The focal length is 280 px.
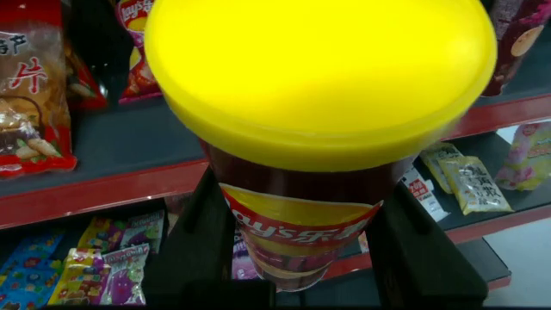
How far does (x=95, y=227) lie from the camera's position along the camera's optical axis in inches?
29.84

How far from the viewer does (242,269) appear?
64.9 centimetres

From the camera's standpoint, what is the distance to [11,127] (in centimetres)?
34.2

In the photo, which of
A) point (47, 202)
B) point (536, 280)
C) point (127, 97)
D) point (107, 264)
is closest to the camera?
point (47, 202)

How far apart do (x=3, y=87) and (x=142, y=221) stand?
49.1cm

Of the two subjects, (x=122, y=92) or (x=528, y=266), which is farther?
(x=528, y=266)

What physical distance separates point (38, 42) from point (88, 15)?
120 millimetres

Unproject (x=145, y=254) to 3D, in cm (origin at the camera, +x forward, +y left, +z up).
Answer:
(67.2, 31.2, -22.5)

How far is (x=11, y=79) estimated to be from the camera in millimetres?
357

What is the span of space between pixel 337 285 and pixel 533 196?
2.147ft

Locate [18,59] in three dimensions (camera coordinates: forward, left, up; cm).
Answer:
(36.9, 34.2, 13.6)

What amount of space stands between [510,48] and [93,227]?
96.2 centimetres

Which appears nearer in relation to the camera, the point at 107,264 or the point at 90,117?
the point at 90,117

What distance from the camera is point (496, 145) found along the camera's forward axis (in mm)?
881

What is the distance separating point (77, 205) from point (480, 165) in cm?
99.3

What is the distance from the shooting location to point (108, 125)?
1.374 feet

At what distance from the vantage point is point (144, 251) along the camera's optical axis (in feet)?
2.215

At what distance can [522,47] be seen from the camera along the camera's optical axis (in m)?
0.376

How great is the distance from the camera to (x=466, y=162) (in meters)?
0.845

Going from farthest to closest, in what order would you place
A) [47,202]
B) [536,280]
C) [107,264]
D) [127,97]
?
[536,280]
[107,264]
[127,97]
[47,202]

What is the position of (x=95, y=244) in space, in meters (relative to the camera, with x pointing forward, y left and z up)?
(0.717, 0.463, -0.216)

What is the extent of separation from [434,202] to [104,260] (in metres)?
0.855

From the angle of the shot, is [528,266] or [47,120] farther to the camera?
[528,266]
